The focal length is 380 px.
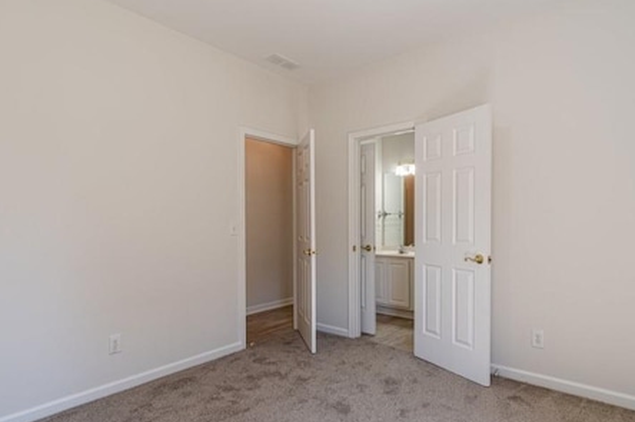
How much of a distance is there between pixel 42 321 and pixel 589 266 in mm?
3656

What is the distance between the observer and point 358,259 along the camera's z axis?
13.2ft

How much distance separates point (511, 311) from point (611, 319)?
0.62 m

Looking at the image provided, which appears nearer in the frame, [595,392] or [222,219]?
[595,392]

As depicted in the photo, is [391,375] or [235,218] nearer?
[391,375]

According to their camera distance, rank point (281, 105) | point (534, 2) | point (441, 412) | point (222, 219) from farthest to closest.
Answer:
point (281, 105), point (222, 219), point (534, 2), point (441, 412)

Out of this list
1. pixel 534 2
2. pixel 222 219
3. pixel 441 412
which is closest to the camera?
pixel 441 412

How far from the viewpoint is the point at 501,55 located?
3077mm

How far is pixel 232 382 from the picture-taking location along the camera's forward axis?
285 centimetres

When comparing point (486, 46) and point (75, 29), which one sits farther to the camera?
point (486, 46)

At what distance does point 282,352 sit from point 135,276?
1487mm

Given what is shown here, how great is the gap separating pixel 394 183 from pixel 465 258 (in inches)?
106

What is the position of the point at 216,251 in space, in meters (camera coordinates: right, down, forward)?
(-0.91, 0.37, 3.44)

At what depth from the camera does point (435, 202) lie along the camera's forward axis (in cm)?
326

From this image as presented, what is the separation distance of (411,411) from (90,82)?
309cm

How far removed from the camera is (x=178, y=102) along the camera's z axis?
3.21 metres

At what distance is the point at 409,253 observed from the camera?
16.5ft

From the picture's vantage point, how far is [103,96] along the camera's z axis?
9.00ft

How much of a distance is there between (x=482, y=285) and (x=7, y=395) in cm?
322

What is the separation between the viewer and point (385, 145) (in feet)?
18.4

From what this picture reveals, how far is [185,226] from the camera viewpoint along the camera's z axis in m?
3.21

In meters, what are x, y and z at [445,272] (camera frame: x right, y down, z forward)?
(1.06, 0.52, 3.15)

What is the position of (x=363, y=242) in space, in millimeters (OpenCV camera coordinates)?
(519, 361, 4232)
